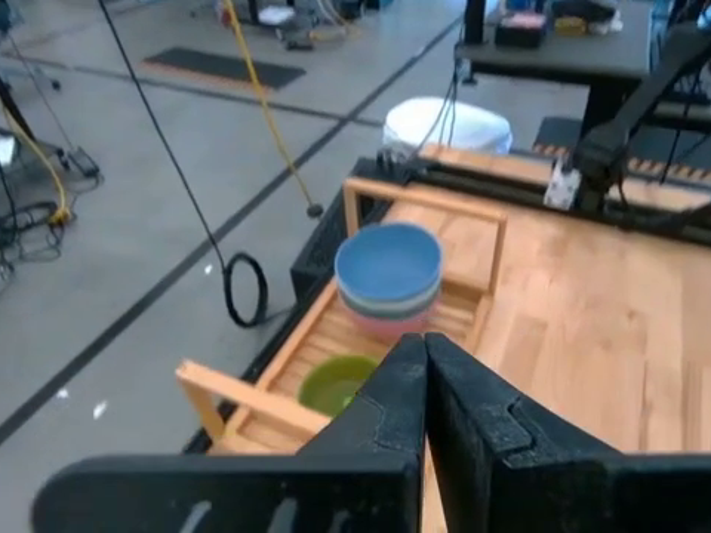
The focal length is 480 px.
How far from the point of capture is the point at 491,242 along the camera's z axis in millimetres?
879

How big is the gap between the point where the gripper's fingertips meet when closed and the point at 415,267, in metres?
0.595

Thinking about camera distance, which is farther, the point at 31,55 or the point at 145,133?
the point at 31,55

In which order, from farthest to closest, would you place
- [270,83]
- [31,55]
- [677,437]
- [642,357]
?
[31,55], [270,83], [642,357], [677,437]

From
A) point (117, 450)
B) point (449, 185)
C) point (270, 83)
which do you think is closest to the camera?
point (449, 185)

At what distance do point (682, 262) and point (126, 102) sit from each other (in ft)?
11.946

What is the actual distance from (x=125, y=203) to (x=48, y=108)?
1462 millimetres

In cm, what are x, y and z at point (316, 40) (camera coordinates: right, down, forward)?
(-33.5, -196.8, 420.2)

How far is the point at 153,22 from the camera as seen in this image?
4.878 m

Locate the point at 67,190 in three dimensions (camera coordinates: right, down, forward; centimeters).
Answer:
(-156.2, -41.4, 267.9)

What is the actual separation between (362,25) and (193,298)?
11.578 ft

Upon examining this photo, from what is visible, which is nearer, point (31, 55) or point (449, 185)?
point (449, 185)

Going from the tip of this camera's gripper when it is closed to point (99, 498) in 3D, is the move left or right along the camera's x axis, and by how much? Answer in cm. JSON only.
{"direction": "left", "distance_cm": 3.5}

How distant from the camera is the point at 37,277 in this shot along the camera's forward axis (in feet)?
7.100

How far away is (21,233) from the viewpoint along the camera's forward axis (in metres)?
2.401

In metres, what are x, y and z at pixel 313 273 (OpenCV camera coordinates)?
(-0.106, 0.018, 1.241)

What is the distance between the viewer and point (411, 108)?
1.771 m

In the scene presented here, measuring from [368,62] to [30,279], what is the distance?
280.5cm

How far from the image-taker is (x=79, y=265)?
86.94 inches

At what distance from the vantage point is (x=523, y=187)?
971 millimetres

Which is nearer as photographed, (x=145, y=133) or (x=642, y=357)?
(x=642, y=357)

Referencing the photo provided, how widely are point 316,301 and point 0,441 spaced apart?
143.2 cm

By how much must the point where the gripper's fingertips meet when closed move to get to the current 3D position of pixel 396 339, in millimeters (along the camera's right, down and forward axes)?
(45, 88, 596)

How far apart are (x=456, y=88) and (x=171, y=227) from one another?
1565 millimetres

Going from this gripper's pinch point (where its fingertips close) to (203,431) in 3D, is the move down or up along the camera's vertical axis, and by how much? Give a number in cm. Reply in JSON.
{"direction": "down", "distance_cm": 18.8}

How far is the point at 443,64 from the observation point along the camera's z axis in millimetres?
3710

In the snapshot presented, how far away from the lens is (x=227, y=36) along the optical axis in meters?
4.411
